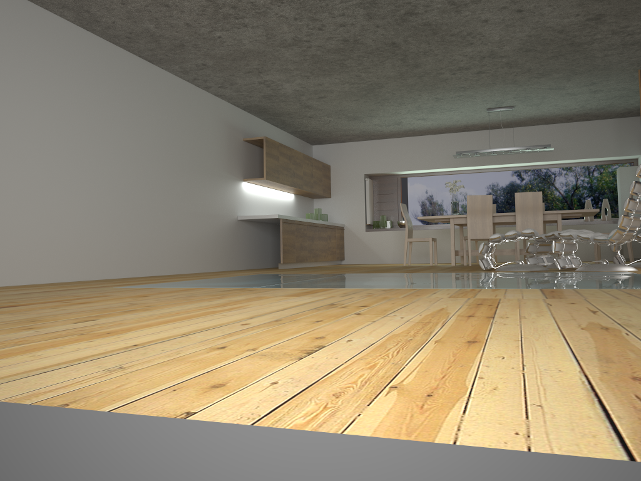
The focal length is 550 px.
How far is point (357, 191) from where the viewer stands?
1107cm

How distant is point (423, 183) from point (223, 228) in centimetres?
477

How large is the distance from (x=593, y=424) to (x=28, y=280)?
4919 millimetres

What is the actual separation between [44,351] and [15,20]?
174 inches

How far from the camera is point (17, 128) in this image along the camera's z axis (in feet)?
15.3

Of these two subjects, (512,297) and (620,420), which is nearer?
(620,420)

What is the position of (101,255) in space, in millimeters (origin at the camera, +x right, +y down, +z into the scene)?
(-2185, 312, 5525)

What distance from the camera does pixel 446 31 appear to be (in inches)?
222

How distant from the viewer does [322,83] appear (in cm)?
729

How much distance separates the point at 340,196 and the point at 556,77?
4941 mm

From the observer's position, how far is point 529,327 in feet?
4.91

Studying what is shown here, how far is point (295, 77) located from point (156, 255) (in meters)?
2.79

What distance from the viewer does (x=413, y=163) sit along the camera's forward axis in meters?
10.7

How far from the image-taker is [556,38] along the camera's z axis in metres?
5.89

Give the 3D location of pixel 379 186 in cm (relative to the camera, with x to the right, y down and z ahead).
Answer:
(119, -75, 1130)

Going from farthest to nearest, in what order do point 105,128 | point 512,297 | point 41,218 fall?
point 105,128 → point 41,218 → point 512,297

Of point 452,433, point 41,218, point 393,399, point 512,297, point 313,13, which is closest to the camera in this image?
point 452,433

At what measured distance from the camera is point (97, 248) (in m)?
5.49

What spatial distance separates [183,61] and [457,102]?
4138mm

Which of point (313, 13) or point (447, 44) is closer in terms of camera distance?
point (313, 13)

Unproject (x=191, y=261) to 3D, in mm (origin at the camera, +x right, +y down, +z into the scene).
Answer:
(-1640, 477, 7042)

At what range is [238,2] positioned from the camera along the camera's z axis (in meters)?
4.91

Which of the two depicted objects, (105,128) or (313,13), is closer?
(313,13)
